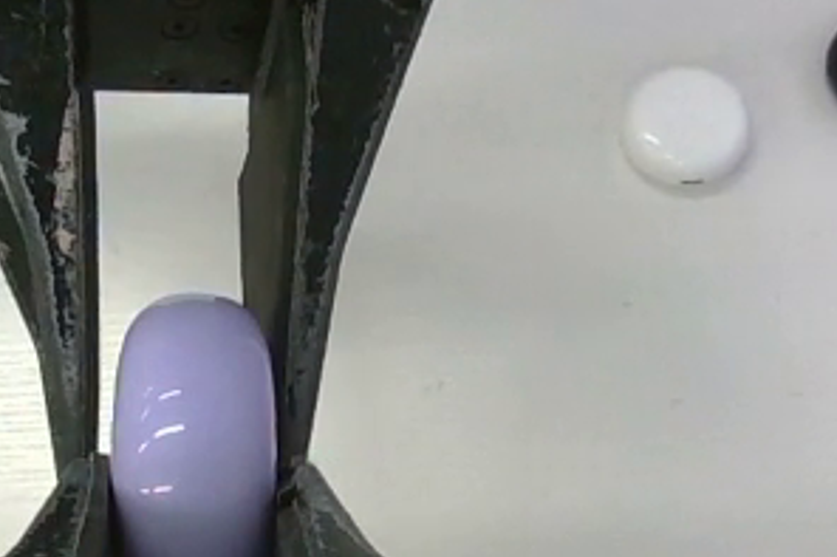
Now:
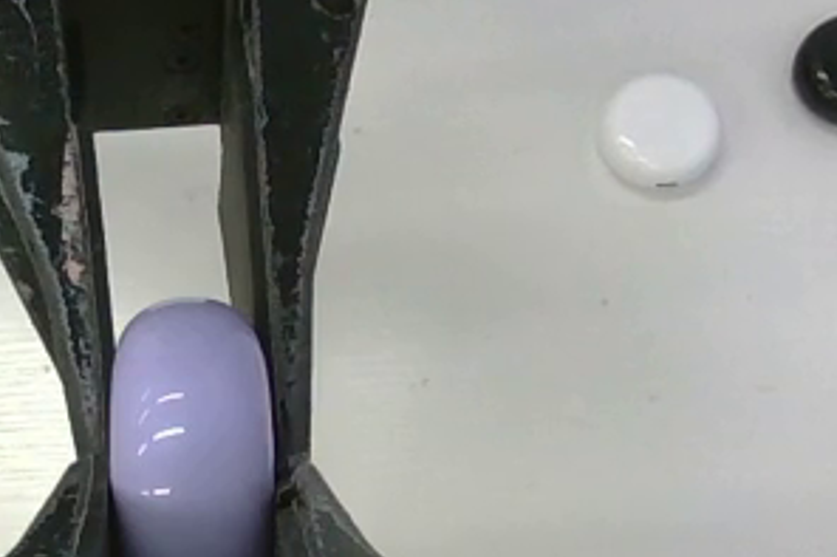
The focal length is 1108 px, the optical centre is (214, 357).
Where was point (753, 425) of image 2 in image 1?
[781, 431]
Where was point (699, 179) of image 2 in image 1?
[727, 176]
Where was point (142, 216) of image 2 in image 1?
[154, 214]
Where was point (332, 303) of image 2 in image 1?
[345, 304]
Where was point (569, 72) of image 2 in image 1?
[592, 66]
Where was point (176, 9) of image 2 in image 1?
moved
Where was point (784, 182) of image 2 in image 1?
[816, 179]
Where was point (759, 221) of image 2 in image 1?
[789, 220]
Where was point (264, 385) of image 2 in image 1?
moved
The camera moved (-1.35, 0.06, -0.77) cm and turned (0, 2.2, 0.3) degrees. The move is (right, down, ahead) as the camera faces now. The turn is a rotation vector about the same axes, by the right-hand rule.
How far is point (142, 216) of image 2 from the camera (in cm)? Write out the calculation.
Match in image 1: (154, 214)
Lens distortion: small
Without the rotation = (154, 214) rotated by (0, -2.2, -0.3) degrees = (110, 214)
Shift in x = 110 - 142 = -32 px
Pixels from centre = 110 - 214 = -104 px
Depth = (focal length * move right - pixels from centre * move ahead) / shift = (1108 * (-1.35) - (-104) * (-0.77)) / (-32) = (-1495.8 - 80.08) / (-32) = -1575.88 / (-32) = 49.2 cm
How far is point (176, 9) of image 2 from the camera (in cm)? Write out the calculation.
Match in image 1: it moved, so can't triangulate
Depth ~ 17.7 cm
